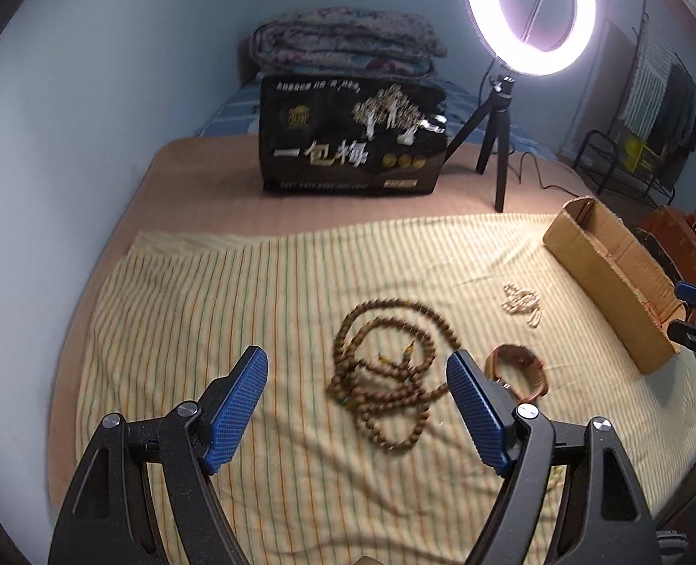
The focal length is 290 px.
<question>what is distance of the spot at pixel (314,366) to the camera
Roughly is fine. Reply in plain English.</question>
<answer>It's 21 centimeters away.</answer>
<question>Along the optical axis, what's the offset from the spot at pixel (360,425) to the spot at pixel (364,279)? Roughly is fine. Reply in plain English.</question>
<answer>My estimate is 8 centimeters.</answer>
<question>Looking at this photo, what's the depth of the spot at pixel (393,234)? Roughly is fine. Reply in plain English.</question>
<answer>Maybe 31 centimeters.</answer>
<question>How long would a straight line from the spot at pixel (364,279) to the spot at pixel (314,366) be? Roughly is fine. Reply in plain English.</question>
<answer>Best guess: 10 centimeters.</answer>
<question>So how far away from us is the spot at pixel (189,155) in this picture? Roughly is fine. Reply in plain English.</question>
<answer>It's about 40 centimeters away.</answer>
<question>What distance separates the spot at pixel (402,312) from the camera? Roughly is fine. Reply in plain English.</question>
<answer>Maybe 25 centimeters.</answer>
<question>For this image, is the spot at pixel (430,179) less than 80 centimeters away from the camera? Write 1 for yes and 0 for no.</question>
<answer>1</answer>
